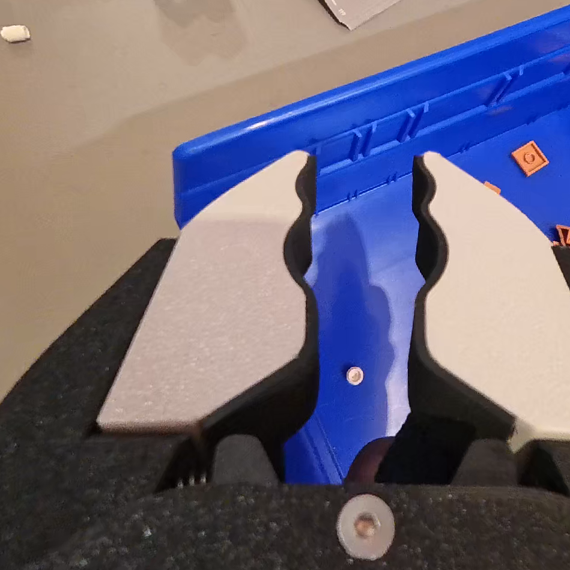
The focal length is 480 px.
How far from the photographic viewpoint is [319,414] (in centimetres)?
23.9

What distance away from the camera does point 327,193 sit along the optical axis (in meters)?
0.228

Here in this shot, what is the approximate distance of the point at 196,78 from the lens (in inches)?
10.35

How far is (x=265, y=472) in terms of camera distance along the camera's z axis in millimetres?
65

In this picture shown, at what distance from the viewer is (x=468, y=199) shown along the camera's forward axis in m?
0.100

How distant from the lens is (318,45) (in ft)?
0.859

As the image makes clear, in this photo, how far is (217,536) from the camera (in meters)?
0.057

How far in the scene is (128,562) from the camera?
0.186ft
